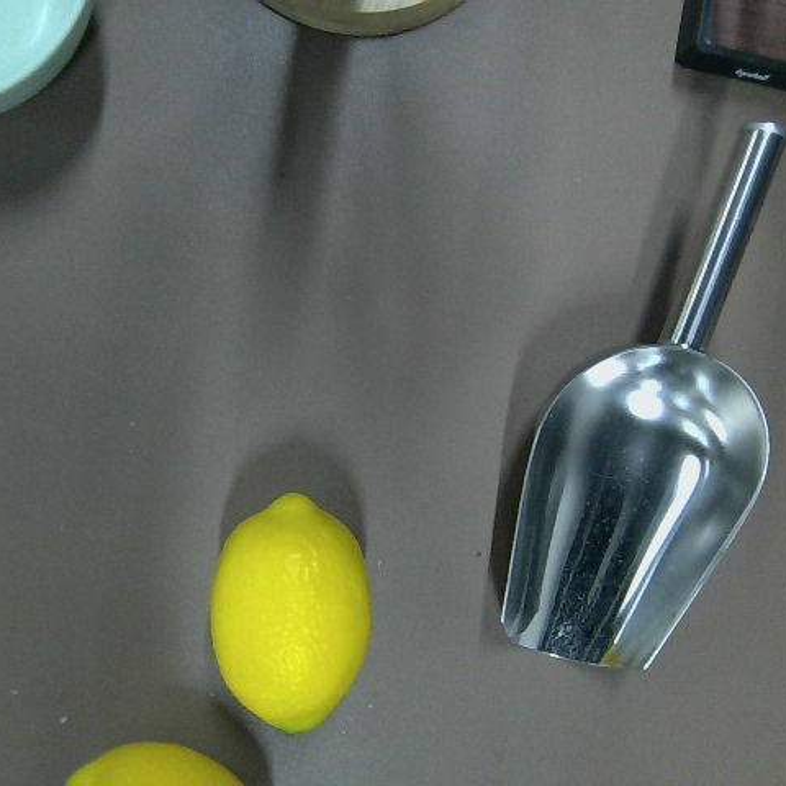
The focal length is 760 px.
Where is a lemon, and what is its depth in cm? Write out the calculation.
Pixel: (289, 593)
Opposite edges: (291, 493), (291, 732)
Size in the image = 732 − 493 = 239 px
Actual size ≈ 9.1 cm
Depth = focal length × actual size / size in the image = 760 × 9.1 / 239 = 28.9 cm
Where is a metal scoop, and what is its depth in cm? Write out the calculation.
Pixel: (649, 451)
Opposite edges: (604, 359), (766, 454)
Size in the image = √((766 − 604)² + (454 − 359)²) = 188 px
Actual size ≈ 7.9 cm
Depth = focal length × actual size / size in the image = 760 × 7.9 / 188 = 31.9 cm
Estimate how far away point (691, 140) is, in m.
0.36
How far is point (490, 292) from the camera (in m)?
0.35
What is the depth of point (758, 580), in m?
0.36
